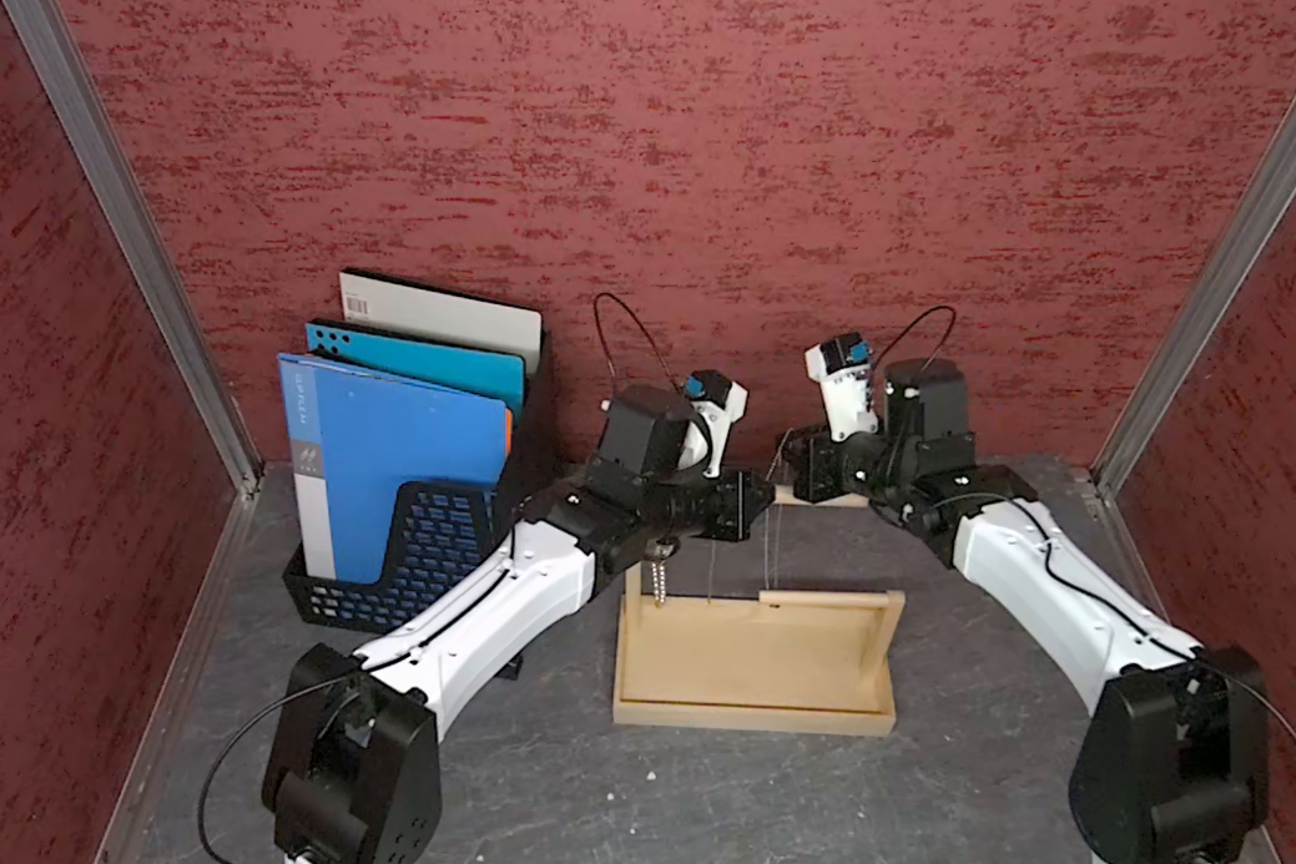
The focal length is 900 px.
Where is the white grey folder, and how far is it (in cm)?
(435, 317), 99.7 cm
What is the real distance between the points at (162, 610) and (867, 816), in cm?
83.6
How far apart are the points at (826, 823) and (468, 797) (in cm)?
36.8
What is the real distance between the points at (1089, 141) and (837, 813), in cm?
73.2
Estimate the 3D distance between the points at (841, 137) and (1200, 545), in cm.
64.4
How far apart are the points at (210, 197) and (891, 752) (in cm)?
94.0
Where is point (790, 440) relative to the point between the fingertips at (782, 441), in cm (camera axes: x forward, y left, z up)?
-2.0, -0.4, -0.1
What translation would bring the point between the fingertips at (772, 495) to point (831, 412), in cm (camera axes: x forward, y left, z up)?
-4.7, -4.6, 7.3
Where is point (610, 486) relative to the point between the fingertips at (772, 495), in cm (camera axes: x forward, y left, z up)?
-16.4, 15.0, -0.4
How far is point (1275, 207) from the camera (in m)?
0.953
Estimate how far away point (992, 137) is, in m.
0.913
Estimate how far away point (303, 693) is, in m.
0.498
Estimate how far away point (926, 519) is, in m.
0.689
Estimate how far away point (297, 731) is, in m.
0.529
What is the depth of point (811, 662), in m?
1.034
